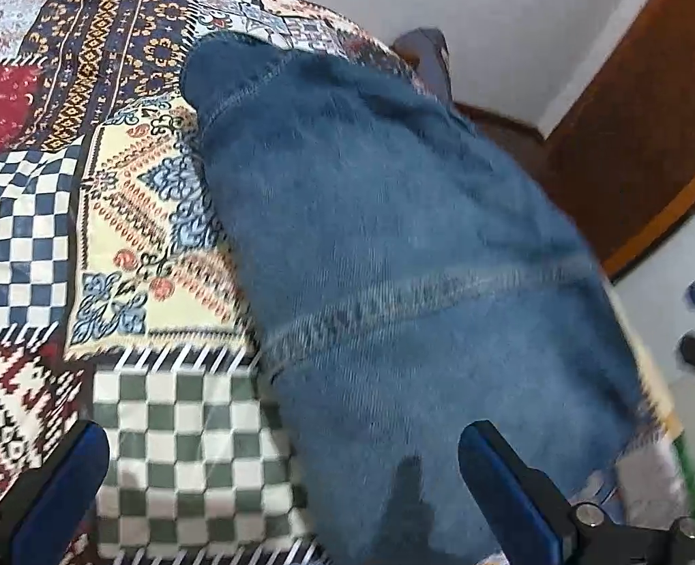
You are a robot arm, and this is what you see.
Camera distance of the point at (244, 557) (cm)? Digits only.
16.7
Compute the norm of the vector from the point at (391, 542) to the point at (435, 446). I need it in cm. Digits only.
4.2
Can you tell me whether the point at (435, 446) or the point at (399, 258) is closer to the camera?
point at (435, 446)
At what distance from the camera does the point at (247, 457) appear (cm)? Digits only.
19.2
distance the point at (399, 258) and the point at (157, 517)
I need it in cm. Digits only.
16.5
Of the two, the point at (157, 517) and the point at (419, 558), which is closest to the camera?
point at (419, 558)
